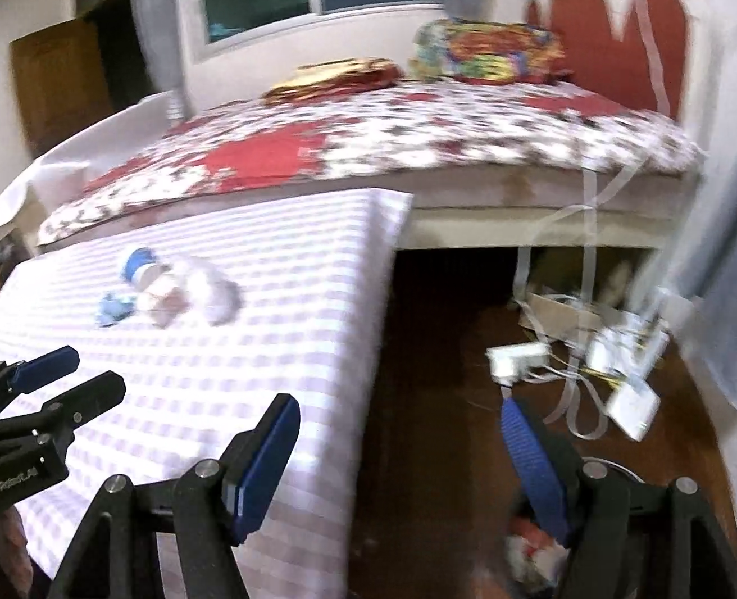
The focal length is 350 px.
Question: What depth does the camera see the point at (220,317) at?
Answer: From where the picture was taken, the point at (220,317) is about 14.7in away.

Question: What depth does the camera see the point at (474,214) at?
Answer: From where the picture was taken, the point at (474,214) is about 25.3in away.

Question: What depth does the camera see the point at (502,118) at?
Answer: From where the picture was taken, the point at (502,118) is about 22.9in away.

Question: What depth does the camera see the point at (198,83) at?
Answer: From where the picture was taken, the point at (198,83) is about 71.8in away.

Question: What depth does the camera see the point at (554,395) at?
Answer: From where the picture was taken, the point at (554,395) is about 26.8in away.

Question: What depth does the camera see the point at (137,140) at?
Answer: From where the picture was taken, the point at (137,140) is about 52.6in away.

